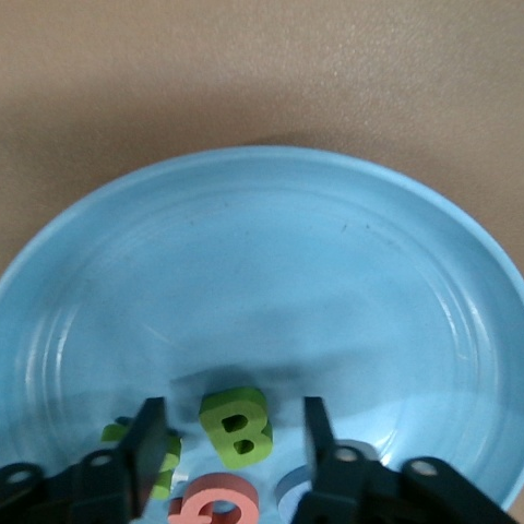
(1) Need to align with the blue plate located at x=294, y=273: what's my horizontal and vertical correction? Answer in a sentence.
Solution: It needs 2 cm right and 6 cm up.
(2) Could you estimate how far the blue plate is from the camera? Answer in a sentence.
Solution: That's 15 cm.
